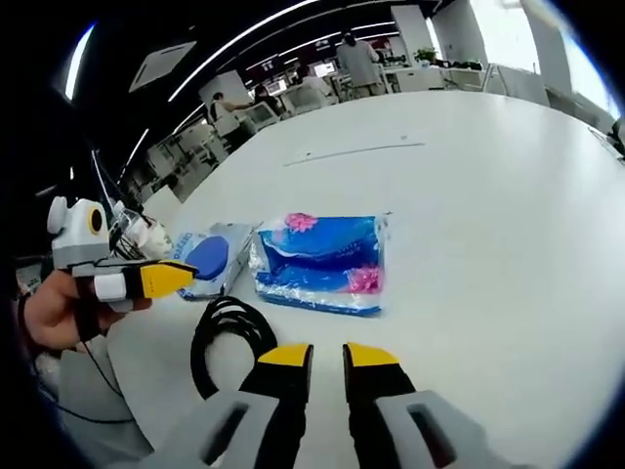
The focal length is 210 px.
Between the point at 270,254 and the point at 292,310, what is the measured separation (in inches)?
2.41

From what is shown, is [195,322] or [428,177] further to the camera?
[428,177]

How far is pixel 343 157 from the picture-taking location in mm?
350

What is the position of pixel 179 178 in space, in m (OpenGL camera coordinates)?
(-3.375, 1.581, -3.816)

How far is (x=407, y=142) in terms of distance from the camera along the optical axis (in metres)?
0.319

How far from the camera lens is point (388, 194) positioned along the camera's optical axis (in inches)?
9.45

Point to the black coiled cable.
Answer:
(227, 336)

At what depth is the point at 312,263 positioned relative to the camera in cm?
19.0

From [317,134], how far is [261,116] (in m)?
2.504

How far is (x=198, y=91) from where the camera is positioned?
10.235 ft

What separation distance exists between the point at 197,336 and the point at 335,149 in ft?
1.292

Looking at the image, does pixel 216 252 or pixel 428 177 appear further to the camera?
pixel 216 252

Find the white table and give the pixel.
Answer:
(508,196)

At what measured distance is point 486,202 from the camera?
0.578 ft

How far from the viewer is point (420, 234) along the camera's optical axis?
18.6 cm

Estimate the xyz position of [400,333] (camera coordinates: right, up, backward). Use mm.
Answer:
(58, -65, -135)

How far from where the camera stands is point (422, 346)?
0.400ft

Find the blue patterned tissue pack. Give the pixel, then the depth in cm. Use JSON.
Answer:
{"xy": [321, 263], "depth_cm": 18.6}

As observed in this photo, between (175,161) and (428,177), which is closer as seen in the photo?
(428,177)

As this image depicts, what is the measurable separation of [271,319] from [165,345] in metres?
0.189
